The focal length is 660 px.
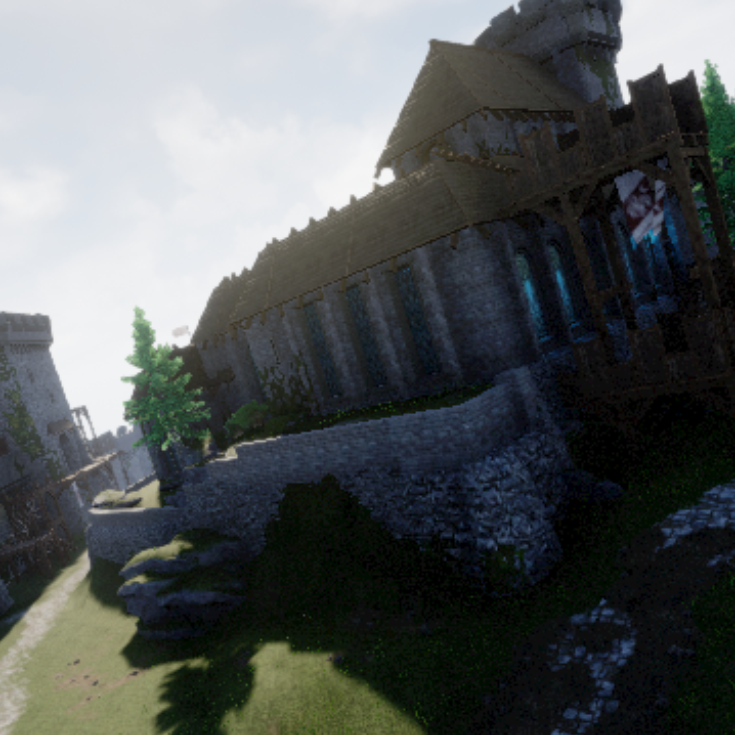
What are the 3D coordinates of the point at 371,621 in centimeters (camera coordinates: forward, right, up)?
(2272, 10, -905)

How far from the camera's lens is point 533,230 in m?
29.3

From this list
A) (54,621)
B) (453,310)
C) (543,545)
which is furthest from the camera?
(54,621)

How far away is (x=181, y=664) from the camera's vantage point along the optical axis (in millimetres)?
27149

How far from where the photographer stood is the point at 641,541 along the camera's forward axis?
20145 millimetres

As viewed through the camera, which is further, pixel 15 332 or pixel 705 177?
pixel 15 332

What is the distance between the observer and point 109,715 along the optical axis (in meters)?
24.3

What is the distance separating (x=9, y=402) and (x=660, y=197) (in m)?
58.9

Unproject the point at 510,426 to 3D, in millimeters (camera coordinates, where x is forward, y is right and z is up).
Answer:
(24021, 5111, -2222)

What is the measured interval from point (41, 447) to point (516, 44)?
2109 inches

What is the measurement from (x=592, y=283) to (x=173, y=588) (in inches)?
911

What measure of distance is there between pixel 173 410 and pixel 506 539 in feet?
69.8

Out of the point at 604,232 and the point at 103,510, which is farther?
the point at 103,510

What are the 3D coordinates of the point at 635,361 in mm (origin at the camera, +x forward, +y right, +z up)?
(24808, 9733, 133)

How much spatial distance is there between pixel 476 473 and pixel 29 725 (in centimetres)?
2122

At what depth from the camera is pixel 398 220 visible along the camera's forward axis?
2818 cm

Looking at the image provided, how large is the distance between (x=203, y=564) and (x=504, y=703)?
728 inches

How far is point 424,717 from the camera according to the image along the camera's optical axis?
1787 centimetres

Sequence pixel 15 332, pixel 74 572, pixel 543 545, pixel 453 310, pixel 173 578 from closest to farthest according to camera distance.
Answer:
pixel 543 545
pixel 453 310
pixel 173 578
pixel 74 572
pixel 15 332

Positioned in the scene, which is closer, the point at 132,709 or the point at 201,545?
the point at 132,709

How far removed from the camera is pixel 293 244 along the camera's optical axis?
110 feet

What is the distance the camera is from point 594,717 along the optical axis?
15.5 metres

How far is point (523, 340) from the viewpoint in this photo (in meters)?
27.4
